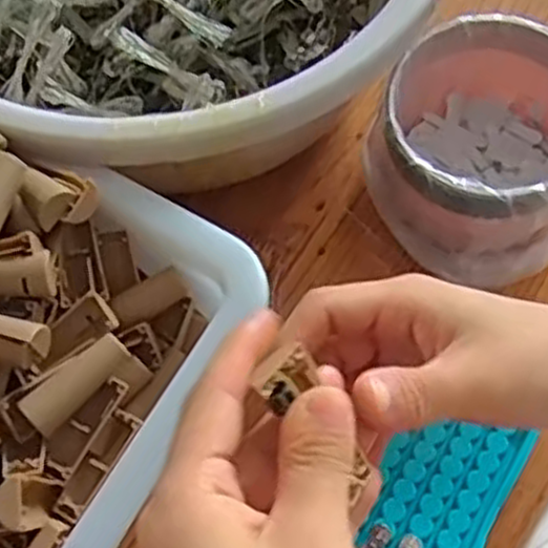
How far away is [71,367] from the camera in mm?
355

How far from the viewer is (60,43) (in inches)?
17.65

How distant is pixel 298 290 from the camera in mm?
492

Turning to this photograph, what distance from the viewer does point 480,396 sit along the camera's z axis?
10.54 inches

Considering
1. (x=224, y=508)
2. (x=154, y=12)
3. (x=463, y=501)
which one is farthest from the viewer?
(x=154, y=12)

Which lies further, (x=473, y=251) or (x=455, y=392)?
(x=473, y=251)

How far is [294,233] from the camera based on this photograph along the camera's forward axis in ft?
1.65

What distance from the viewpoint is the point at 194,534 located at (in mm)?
204

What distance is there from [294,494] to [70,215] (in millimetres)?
195

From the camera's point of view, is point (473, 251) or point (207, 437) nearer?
point (207, 437)

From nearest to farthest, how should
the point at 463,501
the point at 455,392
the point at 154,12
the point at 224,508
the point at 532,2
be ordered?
the point at 224,508
the point at 455,392
the point at 463,501
the point at 154,12
the point at 532,2

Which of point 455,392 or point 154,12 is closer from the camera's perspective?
point 455,392

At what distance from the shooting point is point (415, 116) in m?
0.52

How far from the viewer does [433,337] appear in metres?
0.29

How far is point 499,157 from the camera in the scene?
50.0cm

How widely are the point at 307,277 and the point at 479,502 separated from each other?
0.16m

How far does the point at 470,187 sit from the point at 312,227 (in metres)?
0.12

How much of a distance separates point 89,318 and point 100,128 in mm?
88

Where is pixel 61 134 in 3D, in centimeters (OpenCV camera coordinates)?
(-9.8, -6.4, 37.7)

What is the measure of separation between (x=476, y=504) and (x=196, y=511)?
0.839ft

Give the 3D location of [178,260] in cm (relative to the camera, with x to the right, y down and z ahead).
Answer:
(-4.4, -0.6, 38.3)

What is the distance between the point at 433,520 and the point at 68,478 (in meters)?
0.19

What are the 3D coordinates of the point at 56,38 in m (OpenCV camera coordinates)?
(-0.119, -0.129, 0.448)
